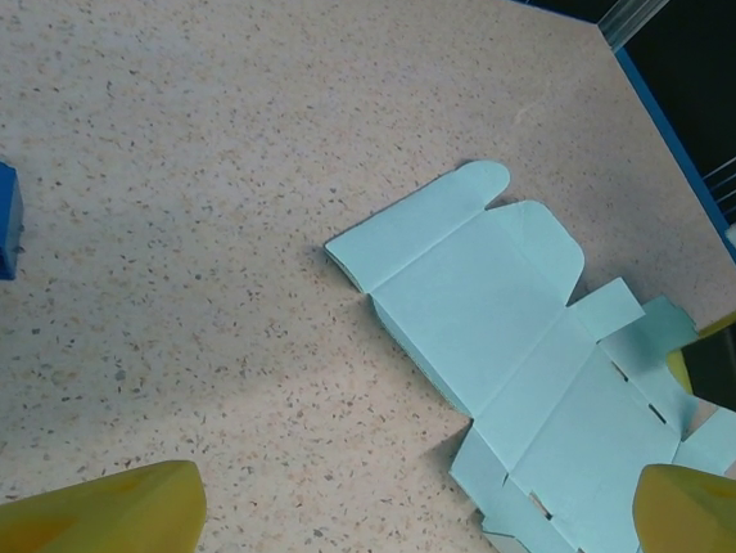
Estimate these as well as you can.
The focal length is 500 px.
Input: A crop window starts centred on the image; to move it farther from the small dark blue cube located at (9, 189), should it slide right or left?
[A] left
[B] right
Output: B
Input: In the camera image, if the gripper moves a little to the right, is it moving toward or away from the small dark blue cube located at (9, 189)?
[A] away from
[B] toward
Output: A
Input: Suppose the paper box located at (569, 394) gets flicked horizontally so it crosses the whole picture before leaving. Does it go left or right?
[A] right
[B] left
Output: B
